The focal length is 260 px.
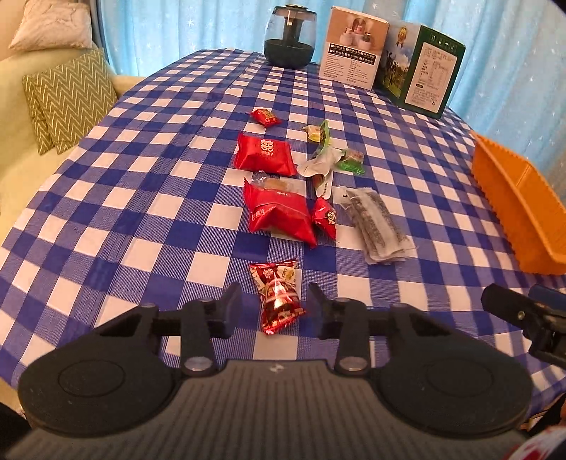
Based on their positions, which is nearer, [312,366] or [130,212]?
[312,366]

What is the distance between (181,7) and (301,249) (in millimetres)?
1099

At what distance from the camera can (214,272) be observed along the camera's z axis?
191mm

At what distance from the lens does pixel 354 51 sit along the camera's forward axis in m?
0.492

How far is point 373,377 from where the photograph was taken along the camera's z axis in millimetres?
55

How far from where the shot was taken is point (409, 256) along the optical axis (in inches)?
8.86

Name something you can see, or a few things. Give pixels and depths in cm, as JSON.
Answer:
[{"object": "blue checked tablecloth", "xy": [106, 219], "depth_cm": 20.7}, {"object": "small red candy", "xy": [265, 117], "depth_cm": 33.4}, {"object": "dark red candy packet", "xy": [279, 295], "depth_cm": 16.8}]

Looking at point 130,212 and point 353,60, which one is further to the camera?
point 353,60

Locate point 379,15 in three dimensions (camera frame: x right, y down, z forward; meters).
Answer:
(0.300, -0.605, 0.543)

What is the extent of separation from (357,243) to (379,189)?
9.3 cm

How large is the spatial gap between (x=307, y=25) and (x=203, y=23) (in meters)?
0.545

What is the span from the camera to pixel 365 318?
8.4 centimetres

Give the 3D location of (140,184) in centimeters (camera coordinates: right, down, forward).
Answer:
(-13.7, -4.0, 24.1)

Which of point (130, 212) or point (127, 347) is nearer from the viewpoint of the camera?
point (127, 347)

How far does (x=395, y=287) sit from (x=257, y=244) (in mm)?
122

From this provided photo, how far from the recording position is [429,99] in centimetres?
47.4

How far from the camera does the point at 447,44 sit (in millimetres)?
367

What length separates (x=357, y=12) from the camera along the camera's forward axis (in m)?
0.445
